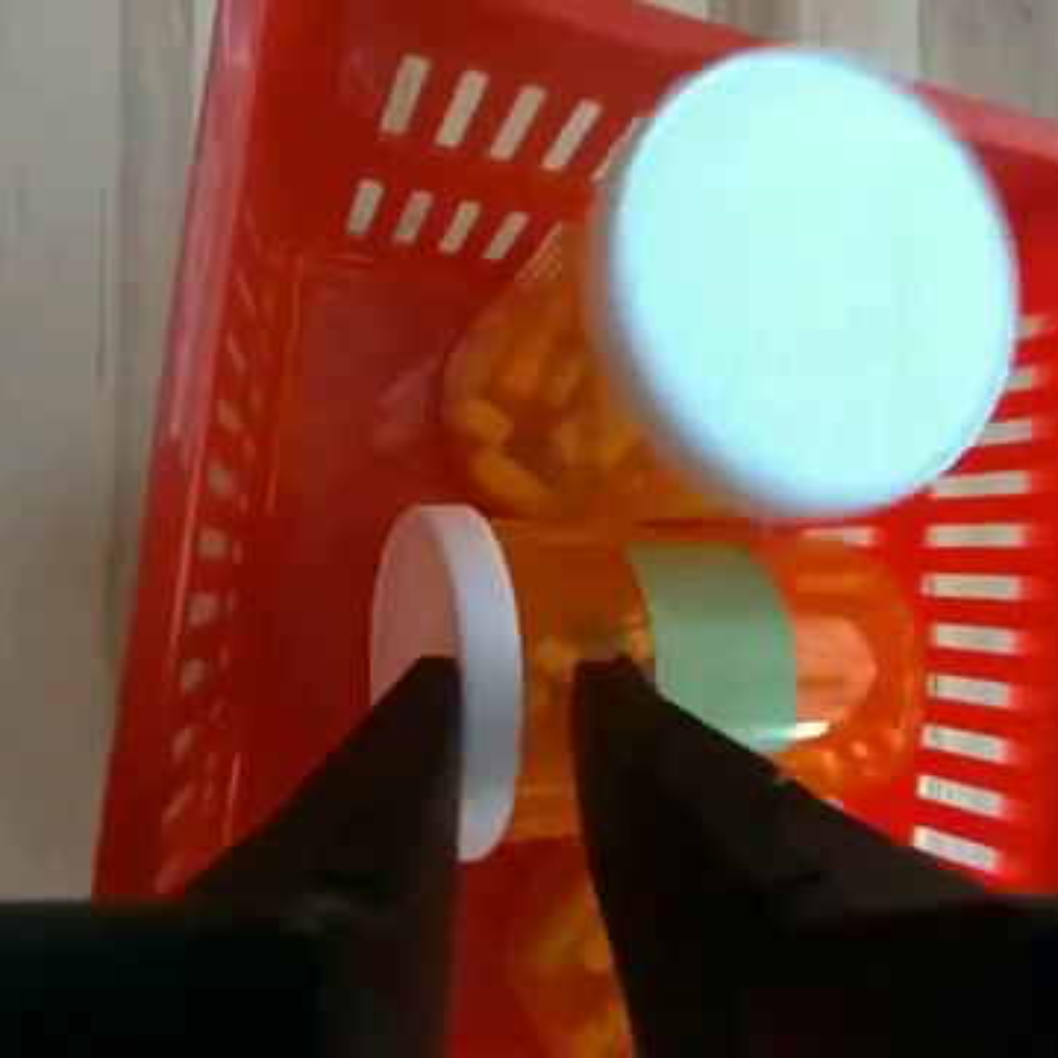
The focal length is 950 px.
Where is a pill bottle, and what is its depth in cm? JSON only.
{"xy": [633, 603], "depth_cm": 10.5}
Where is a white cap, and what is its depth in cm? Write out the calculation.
Position in the image: (803, 295)
Edge pixels: (645, 129), (963, 447)
Span in pixels = √((963 - 645)² + (447 - 129)²) = 450 px
True span ≈ 4.2 cm
Depth = focal length × true span / span in pixels = 950 × 4.2 / 450 = 8.9 cm
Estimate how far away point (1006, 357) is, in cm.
9.1
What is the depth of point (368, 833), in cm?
6.6
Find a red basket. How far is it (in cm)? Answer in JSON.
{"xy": [371, 218], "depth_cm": 13.7}
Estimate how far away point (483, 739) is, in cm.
9.5
